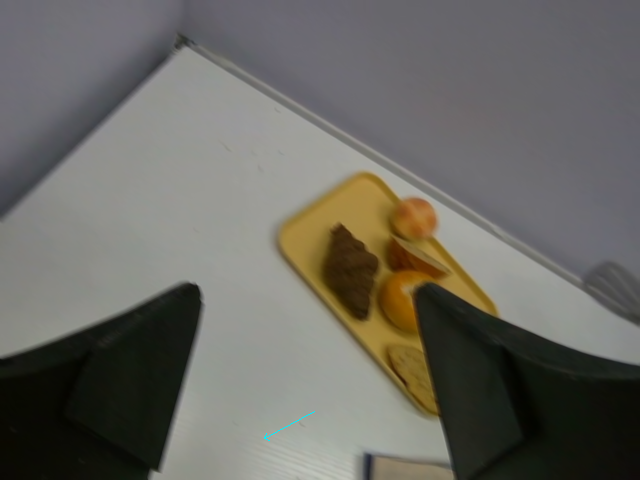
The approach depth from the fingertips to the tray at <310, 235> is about 241 mm.
